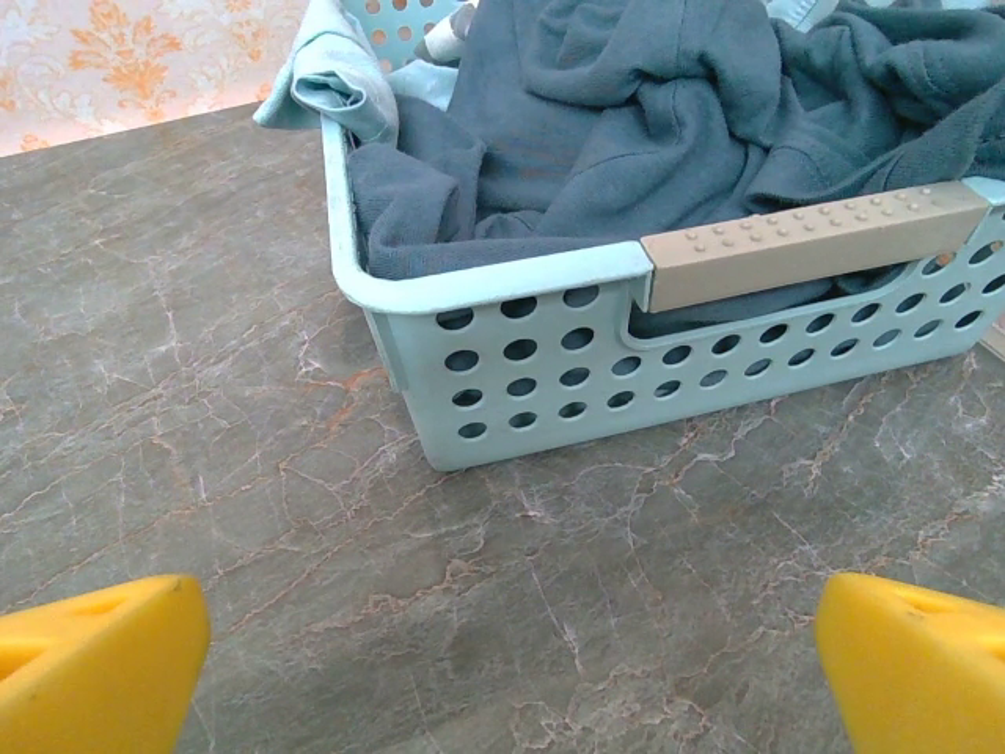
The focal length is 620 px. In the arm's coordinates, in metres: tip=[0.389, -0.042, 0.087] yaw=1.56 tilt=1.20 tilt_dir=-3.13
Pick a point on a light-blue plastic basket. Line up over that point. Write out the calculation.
Light-blue plastic basket: at (518, 363)
Spot straight below the gripper: (535, 722)
Error right in the picture ≈ 0.001 m
Error up in the picture ≈ 0.069 m
Picture right, in the arm's axes = (cos(yaw), sin(yaw)) = (cos(1.56), sin(1.56)) = (0.011, 1.000)
Picture up, in the arm's axes = (-sin(yaw), cos(yaw)) = (-1.000, 0.011)
Move = error right × picture right + error up × picture up = 0.001 × (0.011, 1.000) + 0.069 × (-1.000, 0.011) = (-0.069, 0.002) m
Target = tip + move = (0.389, -0.042) + (-0.069, 0.002) = (0.320, -0.040) m
Distance to move = √((-0.069)² + 0.002²) = 0.069 m
Lined up before moving (within 0.02 m)? 0.069 ≥ 0.02, so no
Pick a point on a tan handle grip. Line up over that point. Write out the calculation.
Tan handle grip: at (809, 244)
Spot straight below the gripper: (535, 722)
Error right in the picture ≈ 0.065 m
Error up in the picture ≈ 0.070 m
Picture right, in the arm's axes = (cos(yaw), sin(yaw)) = (cos(1.56), sin(1.56)) = (0.011, 1.000)
Picture up, in the arm's axes = (-sin(yaw), cos(yaw)) = (-1.000, 0.011)
Move = error right × picture right + error up × picture up = 0.065 × (0.011, 1.000) + 0.070 × (-1.000, 0.011) = (-0.069, 0.066) m
Target = tip + move = (0.389, -0.042) + (-0.069, 0.066) = (0.320, 0.024) m
Distance to move = √((-0.069)² + 0.066²) = 0.095 m
Lined up before moving (within 0.02 m)? 0.095 ≥ 0.02, so no
